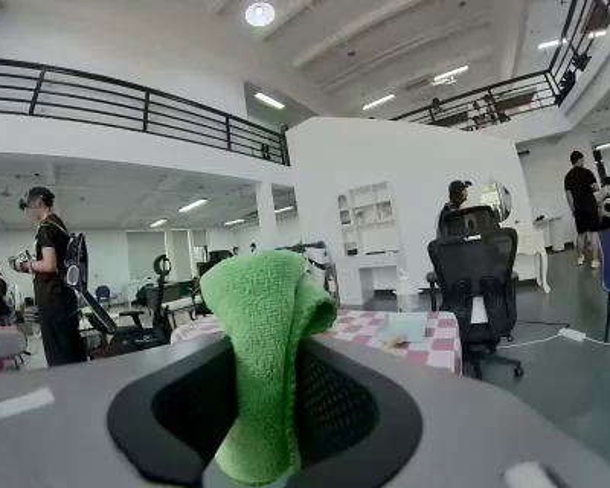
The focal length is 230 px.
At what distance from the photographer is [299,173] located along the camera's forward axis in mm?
4626

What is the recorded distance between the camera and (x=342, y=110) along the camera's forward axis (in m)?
7.64

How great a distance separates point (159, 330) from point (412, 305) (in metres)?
1.76

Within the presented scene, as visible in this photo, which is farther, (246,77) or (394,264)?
(246,77)

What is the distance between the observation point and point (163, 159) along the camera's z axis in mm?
2598

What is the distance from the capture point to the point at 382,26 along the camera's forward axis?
4338 mm

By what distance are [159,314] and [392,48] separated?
25.968 ft

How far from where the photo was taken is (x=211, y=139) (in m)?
3.51

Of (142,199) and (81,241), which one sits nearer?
(81,241)

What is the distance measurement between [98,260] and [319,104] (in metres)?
8.39

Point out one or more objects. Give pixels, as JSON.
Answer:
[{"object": "green cloth", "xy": [253, 354]}]

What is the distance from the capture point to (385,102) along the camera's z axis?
7.26 m

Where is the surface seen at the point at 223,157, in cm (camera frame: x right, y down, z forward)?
(-131.3, -140.3, 341.2)

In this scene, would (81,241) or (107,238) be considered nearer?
(81,241)

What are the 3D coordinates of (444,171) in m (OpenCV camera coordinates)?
(2.161, -1.057, 3.207)

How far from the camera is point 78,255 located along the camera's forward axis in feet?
4.04

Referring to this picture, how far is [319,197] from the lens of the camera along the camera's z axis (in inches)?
172.75

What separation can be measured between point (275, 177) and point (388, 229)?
7.640ft
